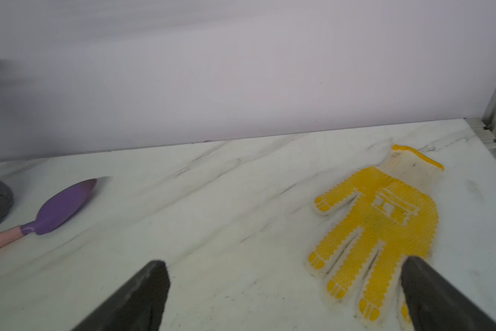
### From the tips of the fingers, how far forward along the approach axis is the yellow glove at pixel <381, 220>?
0.18 m

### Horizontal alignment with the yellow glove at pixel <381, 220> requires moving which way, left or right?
right

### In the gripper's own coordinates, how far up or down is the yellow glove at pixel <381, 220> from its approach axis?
0.15 m down

